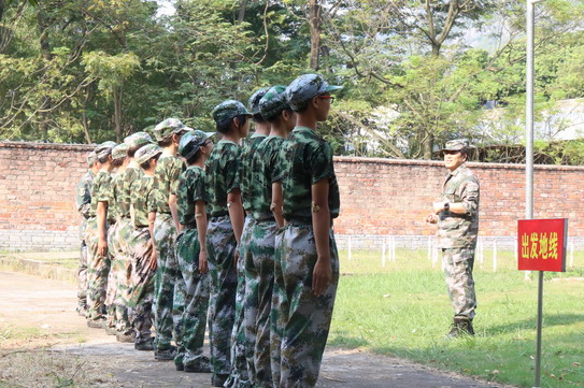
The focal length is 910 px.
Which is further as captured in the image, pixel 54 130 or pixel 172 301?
pixel 54 130

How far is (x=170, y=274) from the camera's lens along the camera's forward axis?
26.4ft

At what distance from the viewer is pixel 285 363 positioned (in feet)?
16.8

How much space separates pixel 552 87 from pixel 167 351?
27.1 meters

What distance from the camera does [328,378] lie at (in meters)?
7.16

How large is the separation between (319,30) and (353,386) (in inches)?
979

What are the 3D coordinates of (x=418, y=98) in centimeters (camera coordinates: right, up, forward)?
(432, 326, 3091)

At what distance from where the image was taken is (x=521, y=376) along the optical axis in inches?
279

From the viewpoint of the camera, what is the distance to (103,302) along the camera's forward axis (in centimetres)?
1045

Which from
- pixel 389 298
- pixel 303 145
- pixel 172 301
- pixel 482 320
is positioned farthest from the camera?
pixel 389 298

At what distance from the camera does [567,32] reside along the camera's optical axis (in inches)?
1213

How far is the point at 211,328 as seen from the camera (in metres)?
6.83

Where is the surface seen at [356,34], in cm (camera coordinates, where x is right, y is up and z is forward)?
(218, 536, 3071)

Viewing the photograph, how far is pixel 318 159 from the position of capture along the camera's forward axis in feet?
16.5

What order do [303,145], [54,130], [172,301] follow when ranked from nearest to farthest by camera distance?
[303,145] < [172,301] < [54,130]

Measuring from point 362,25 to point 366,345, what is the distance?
73.8 ft

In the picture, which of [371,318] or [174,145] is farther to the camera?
[371,318]

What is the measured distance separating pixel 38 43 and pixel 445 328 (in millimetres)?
22040

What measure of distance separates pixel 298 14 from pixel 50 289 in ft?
62.7

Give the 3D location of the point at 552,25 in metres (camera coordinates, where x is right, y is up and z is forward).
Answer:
(8.84, 5.74, 30.74)

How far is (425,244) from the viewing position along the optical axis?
24.5 metres

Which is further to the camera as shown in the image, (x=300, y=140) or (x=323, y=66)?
(x=323, y=66)

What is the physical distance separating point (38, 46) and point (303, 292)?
25.5 m
